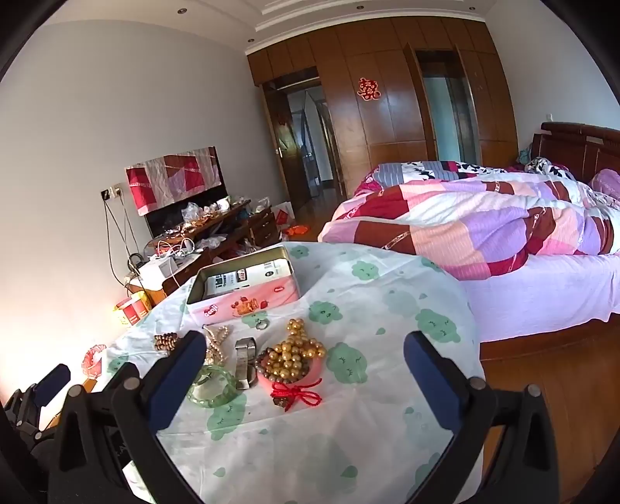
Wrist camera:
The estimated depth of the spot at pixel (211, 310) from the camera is 37.1 centimetres.
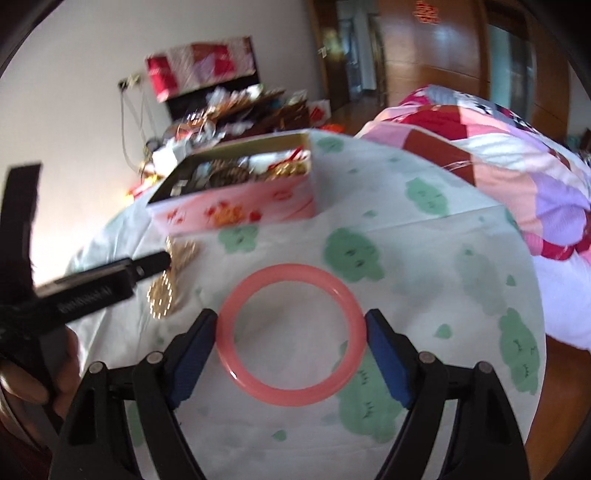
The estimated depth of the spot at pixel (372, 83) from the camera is 319.5 centimetres.
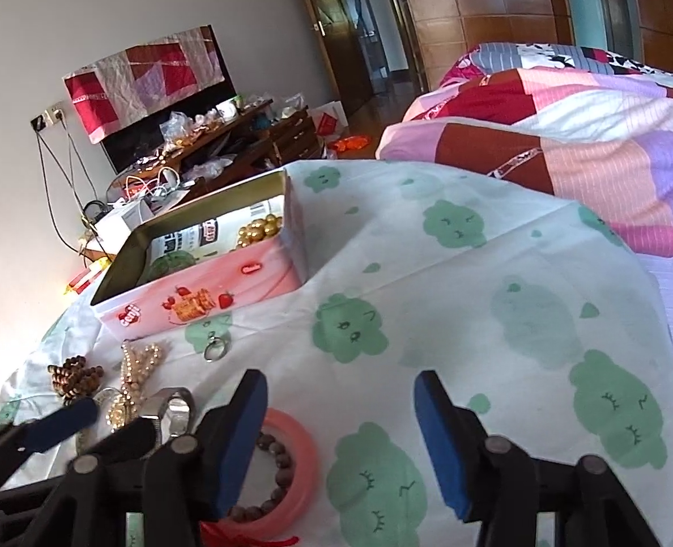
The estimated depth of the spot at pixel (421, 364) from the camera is 17.5 centimetres.
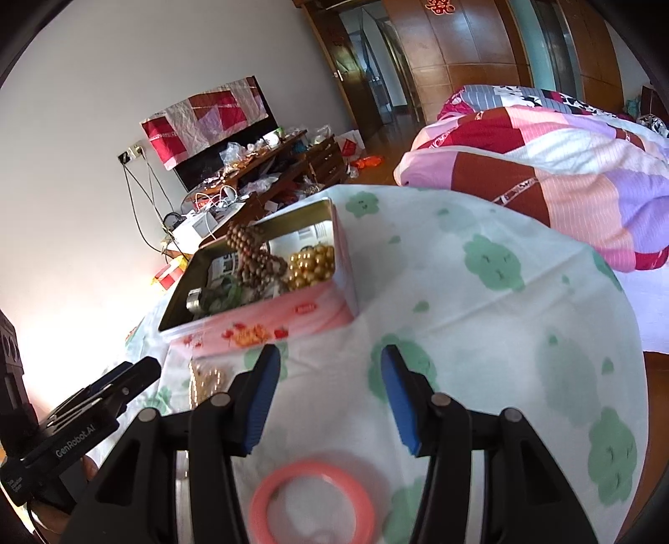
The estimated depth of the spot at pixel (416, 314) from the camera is 18.1 centimetres.
